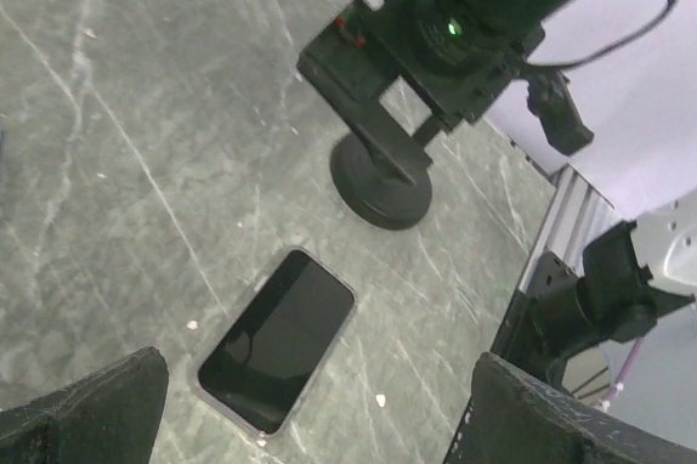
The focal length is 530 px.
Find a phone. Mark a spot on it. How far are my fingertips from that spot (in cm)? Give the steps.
Where the fingertips would meet: at (317, 356), depth ≈ 14.9 cm
Phone: at (255, 371), depth ≈ 36.9 cm
Ahead = object depth - fingertip depth = 36.9 - 14.9 = 22.0 cm
Right of the fingertips ≈ -5.2 cm
Down from the fingertips ≈ 3.6 cm
Straight-line distance = √(ahead² + right² + down²) = √(22.0² + (-5.2)² + 3.6²) = 22.9 cm
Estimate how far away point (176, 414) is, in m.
0.342
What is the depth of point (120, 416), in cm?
11.7
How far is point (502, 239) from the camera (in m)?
0.587
